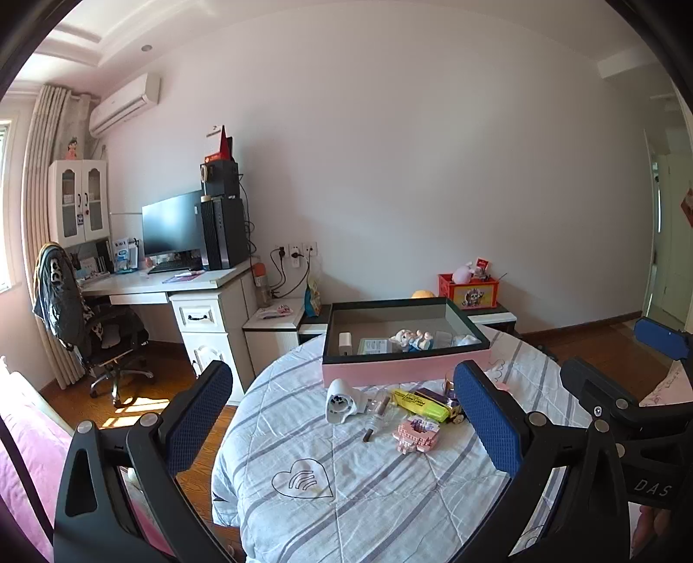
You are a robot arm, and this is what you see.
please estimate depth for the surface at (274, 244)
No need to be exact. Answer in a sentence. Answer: The surface at (274, 244) lies at roughly 1.6m from the camera.
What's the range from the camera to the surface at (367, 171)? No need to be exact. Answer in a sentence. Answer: The distance between the lens and the surface at (367, 171) is 1.4m.
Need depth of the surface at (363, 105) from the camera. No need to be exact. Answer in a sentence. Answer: The estimated depth of the surface at (363, 105) from the camera is 1.3m.
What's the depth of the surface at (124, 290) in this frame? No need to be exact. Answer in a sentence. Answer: The distance between the lens and the surface at (124, 290) is 1.1m.
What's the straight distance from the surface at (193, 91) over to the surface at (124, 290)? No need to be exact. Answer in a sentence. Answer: The estimated distance from the surface at (124, 290) to the surface at (193, 91) is 1.4m.
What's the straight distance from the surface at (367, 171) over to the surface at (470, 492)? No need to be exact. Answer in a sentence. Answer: The distance from the surface at (367, 171) to the surface at (470, 492) is 1.5m.
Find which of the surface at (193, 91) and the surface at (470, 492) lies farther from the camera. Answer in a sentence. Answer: In terms of distance to the camera, between the surface at (193, 91) and the surface at (470, 492) the larger belongs to the surface at (193, 91).
